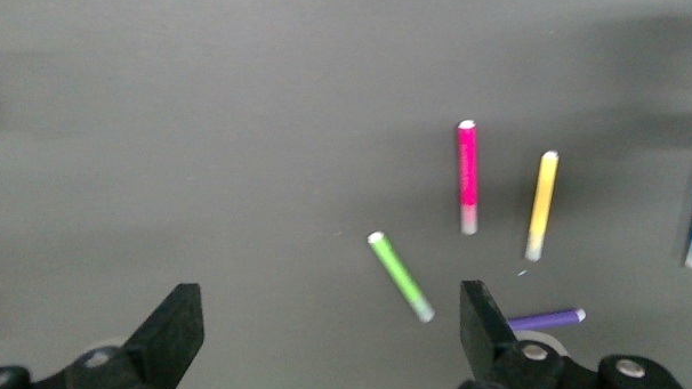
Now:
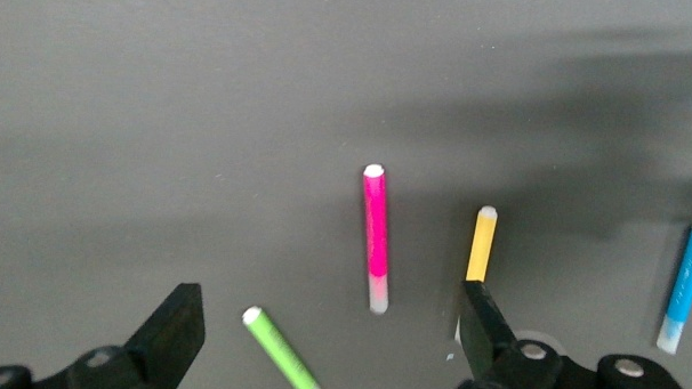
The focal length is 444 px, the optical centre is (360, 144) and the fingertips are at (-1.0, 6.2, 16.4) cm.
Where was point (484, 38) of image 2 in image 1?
[545, 25]
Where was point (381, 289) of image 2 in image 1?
[472, 215]
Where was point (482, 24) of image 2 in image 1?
[542, 16]
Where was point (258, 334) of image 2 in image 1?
[381, 253]
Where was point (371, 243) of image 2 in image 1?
[464, 180]
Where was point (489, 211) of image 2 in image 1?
[551, 155]
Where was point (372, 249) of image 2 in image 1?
[465, 184]
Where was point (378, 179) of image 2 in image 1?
[470, 131]
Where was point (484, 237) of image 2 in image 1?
[548, 176]
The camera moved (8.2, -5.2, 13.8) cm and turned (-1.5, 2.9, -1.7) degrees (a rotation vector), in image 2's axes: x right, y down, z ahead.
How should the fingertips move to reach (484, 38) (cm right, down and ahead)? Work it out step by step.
Same point in image 1: (545, 25)
Lens distortion: small
With the camera's turn undone = (545, 25) rotated by (1.5, -2.9, 1.7) degrees = (524, 20)
Parallax in x = 524 − 484 = 40 px
Pixels from centre = 524 − 360 = 164 px
Depth = (focal length × move right − pixels from centre × move ahead) / parallax = (444 × 8.2 − 164 × 13.8) / 40 = (3640.8 − 2263.2) / 40 = 1377.6 / 40 = 34.4 cm
Right of the camera = (x − centre x) × depth / focal length = (484 − 360) × 34.4 / 444 = 9.6 cm
Down from the camera = (y − centre y) × depth / focal length = (38 − 144) × 34.4 / 444 = -8.2 cm
Offset = (right, down, depth) − fingertips = (9.6, -8.2, 34.4) − (-1.0, 6.2, 16.4) = (10.6, -14.4, 18.0) cm
Between the fingers? no
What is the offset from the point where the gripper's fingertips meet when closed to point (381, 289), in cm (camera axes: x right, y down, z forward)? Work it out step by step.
Same point in image 1: (472, 215)
Lens distortion: small
With the camera's turn undone = (472, 215) rotated by (1.5, -2.9, 1.7) degrees = (446, 205)
Parallax in y = 205 − 289 = -84 px
Pixels from centre = 205 − 144 = 61 px
Depth = (focal length × move down − pixels from centre × move ahead) / parallax = (444 × (-5.2) − 61 × 13.8) / (-84) = (-2308.8 − 841.8) / (-84) = -3150.6 / (-84) = 37.5 cm
Right of the camera = (x − centre x) × depth / focal length = (381 − 360) × 37.5 / 444 = 1.8 cm
Down from the camera = (y − centre y) × depth / focal length = (289 − 144) × 37.5 / 444 = 12.2 cm
Offset = (right, down, depth) − fingertips = (1.8, 12.2, 37.5) − (-1.0, 6.2, 16.4) = (2.8, 6.0, 21.1) cm
Between the fingers? no
